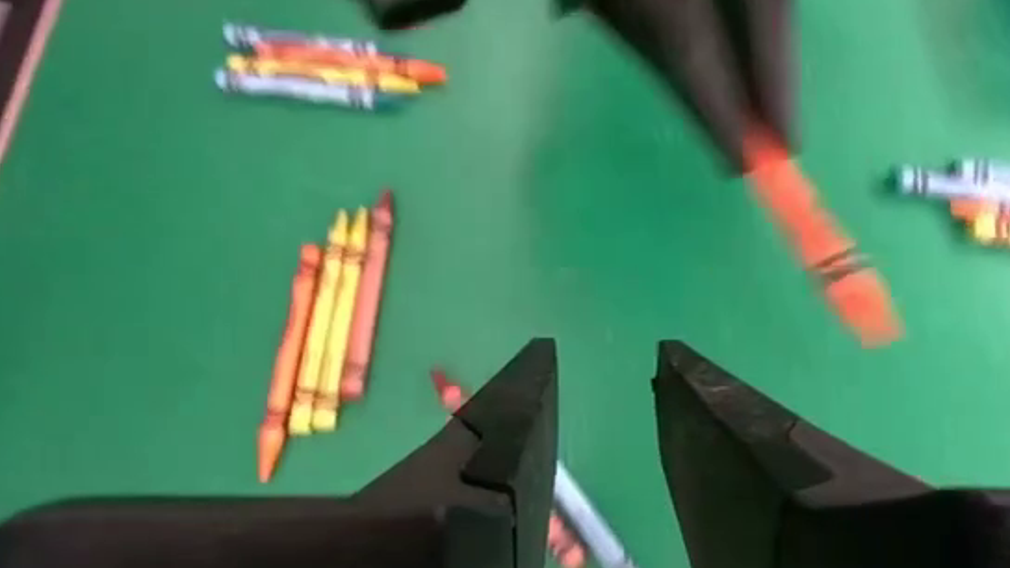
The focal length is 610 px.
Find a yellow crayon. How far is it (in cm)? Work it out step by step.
Location: (331, 266)
Edge pixels: (298, 435), (340, 210)
Size in pixels = √((340 − 298)² + (435 − 210)²) = 229 px
Real size ≈ 9.6 cm
Distance = focal length × real size ÷ size in pixels = 610 × 9.6 ÷ 229 = 25.6 cm
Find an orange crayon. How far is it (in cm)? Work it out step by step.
Location: (273, 435)
Edge pixels: (263, 482), (310, 245)
Size in pixels = √((310 − 263)² + (482 − 245)²) = 242 px
Real size ≈ 9.4 cm
Distance = focal length × real size ÷ size in pixels = 610 × 9.4 ÷ 242 = 23.7 cm
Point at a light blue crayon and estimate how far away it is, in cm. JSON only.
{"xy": [595, 533], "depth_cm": 21.1}
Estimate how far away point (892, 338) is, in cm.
24.2
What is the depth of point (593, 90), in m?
0.289
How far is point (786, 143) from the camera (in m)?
0.165
